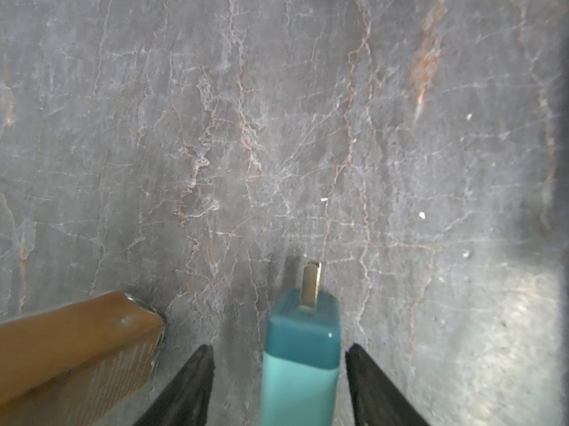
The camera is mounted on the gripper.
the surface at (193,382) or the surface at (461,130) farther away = the surface at (461,130)
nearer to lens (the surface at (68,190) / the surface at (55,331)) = the surface at (55,331)
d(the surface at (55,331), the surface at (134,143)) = 4in
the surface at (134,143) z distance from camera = 6in
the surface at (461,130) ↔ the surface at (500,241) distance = 2in
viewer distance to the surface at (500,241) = 4in
